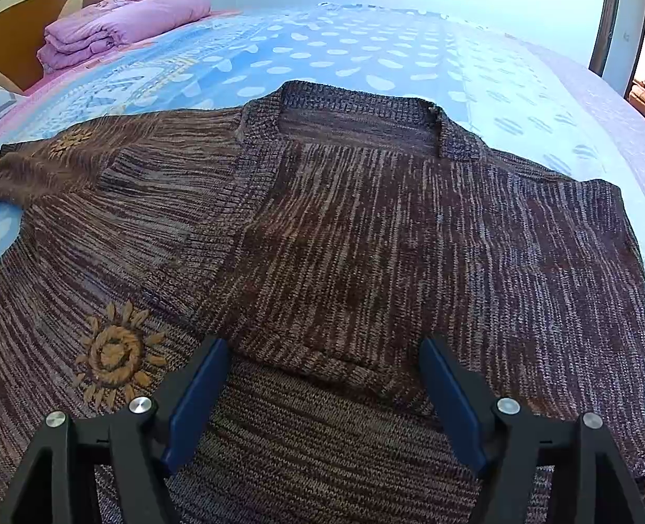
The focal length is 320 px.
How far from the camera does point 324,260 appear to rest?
0.453 feet

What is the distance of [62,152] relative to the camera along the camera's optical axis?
228 mm

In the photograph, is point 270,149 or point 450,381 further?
point 270,149

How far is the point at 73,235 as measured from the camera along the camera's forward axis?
0.15 metres

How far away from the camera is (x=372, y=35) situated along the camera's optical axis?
473mm

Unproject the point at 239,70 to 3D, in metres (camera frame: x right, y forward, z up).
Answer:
(-0.107, 0.349, 0.246)

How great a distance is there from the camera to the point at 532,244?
0.14 metres

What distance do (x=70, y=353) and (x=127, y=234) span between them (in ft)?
0.24

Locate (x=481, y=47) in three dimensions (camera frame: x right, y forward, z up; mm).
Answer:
(323, 479, 430)

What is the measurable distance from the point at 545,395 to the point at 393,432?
0.06 meters

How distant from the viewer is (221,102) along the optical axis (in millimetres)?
283

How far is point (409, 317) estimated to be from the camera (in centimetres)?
11.9

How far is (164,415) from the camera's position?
0.212 ft

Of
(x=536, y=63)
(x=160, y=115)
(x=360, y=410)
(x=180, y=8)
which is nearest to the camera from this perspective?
(x=360, y=410)

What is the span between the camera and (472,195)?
0.16m

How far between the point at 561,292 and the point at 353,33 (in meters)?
0.57

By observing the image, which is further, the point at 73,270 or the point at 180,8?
the point at 180,8

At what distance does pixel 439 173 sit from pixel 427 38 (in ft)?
1.67

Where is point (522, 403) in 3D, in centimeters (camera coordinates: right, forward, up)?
(7.3, 9.2, -5.2)

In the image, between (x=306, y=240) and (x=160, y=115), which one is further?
(x=160, y=115)

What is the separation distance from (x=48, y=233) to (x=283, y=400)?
190 millimetres

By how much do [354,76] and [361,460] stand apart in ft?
1.14

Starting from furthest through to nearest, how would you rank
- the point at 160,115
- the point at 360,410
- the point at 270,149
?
the point at 160,115 > the point at 270,149 > the point at 360,410
